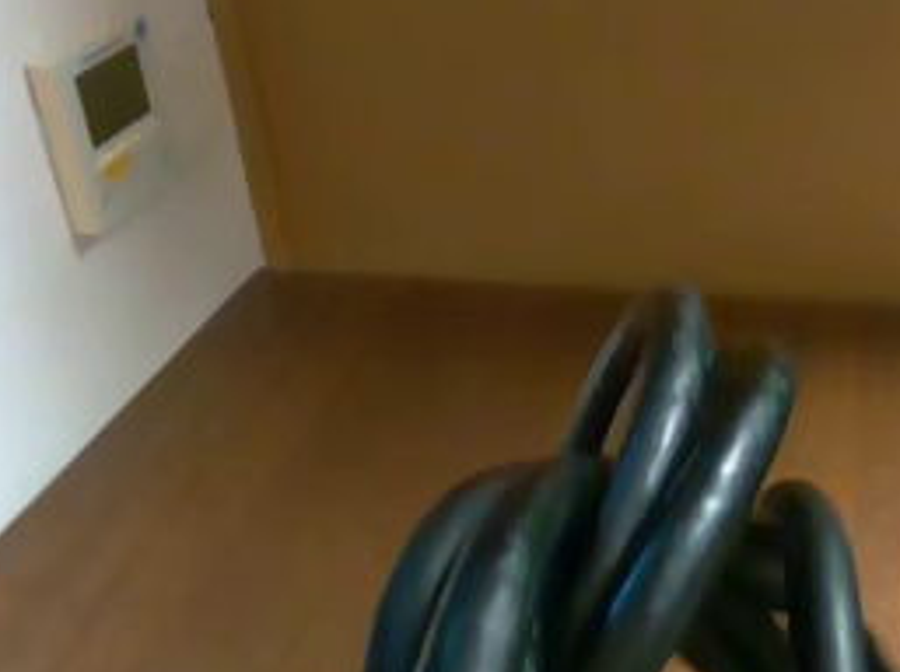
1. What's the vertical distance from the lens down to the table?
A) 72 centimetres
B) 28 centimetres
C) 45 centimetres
C
